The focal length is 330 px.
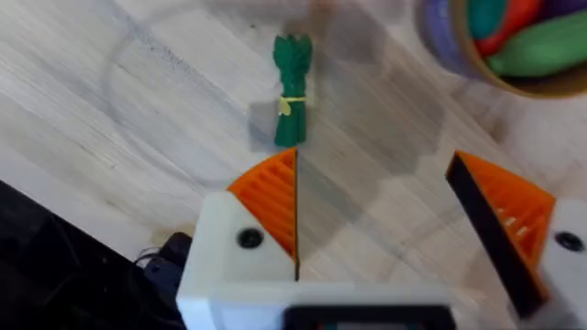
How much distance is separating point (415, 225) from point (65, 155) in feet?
1.178

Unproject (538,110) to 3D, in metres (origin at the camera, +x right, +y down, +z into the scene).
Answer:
(0.237, -0.055, 0.319)

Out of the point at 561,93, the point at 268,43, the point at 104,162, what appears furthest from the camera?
the point at 104,162

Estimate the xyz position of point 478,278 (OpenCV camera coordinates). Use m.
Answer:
(0.203, 0.119, 0.361)

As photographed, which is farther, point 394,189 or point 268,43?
point 394,189

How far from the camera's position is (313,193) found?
338 mm

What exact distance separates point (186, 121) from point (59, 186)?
149 mm

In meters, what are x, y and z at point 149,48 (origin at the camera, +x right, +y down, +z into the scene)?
(-0.129, -0.110, 0.305)

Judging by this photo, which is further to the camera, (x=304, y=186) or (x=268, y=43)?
(x=304, y=186)

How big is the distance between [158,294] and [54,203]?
0.142m

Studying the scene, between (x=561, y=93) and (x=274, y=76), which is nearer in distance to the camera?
(x=561, y=93)

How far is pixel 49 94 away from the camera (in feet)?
1.033

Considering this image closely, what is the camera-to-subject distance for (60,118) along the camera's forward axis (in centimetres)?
32.0

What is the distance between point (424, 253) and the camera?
35.4 cm

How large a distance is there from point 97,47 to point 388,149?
11.35 inches

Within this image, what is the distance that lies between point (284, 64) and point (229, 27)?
65 millimetres

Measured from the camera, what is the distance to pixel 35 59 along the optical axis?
1.009ft

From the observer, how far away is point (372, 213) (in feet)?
1.125

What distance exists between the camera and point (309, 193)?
33.8cm

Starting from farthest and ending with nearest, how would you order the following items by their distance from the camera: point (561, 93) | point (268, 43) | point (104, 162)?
point (104, 162) → point (268, 43) → point (561, 93)

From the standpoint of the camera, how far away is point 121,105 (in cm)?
31.7

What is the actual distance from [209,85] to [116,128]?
0.101 meters

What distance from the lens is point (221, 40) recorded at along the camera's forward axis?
30.4 centimetres
